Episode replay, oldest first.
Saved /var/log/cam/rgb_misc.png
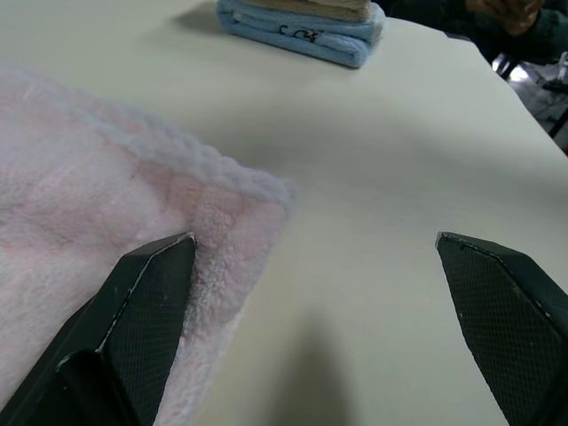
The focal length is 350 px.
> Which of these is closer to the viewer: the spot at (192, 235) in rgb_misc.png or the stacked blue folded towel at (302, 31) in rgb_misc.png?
Going with the spot at (192, 235) in rgb_misc.png.
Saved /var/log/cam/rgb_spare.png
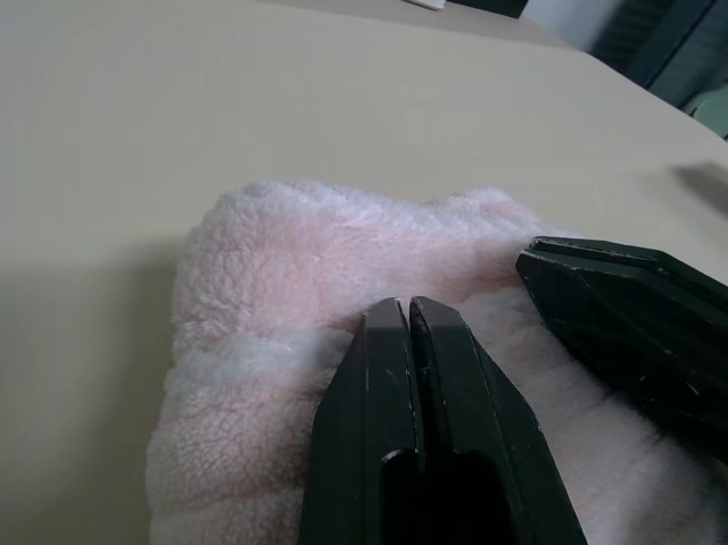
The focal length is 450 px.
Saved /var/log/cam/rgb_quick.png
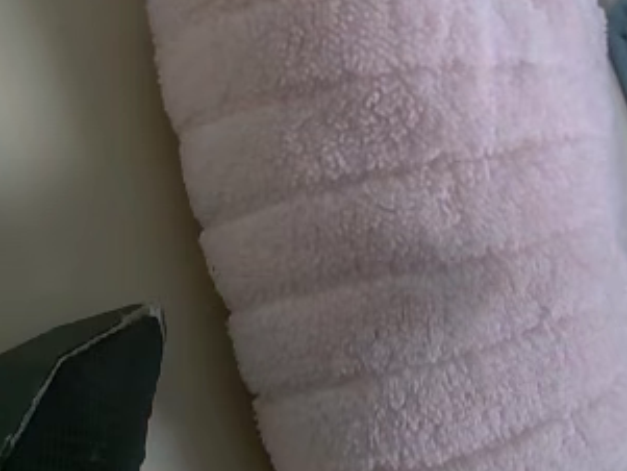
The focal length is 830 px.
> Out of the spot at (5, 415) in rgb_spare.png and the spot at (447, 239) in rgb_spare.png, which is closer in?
It's the spot at (5, 415) in rgb_spare.png.
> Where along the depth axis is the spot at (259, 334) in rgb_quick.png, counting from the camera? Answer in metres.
Roughly 0.097 m from the viewpoint.
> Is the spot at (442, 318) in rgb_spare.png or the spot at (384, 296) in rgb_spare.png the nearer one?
Going with the spot at (442, 318) in rgb_spare.png.
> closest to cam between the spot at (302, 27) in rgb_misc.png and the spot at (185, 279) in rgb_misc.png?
The spot at (185, 279) in rgb_misc.png.
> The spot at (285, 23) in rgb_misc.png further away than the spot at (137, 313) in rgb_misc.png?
Yes.
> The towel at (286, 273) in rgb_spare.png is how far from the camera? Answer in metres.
0.091 m.
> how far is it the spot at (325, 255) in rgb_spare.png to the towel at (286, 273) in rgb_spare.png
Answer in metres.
I get 0.012 m.
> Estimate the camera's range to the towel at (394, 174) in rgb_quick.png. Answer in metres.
Close to 0.092 m.
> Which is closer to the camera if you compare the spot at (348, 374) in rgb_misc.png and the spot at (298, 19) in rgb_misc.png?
The spot at (348, 374) in rgb_misc.png.
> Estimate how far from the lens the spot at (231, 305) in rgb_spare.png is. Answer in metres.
Roughly 0.084 m from the viewpoint.
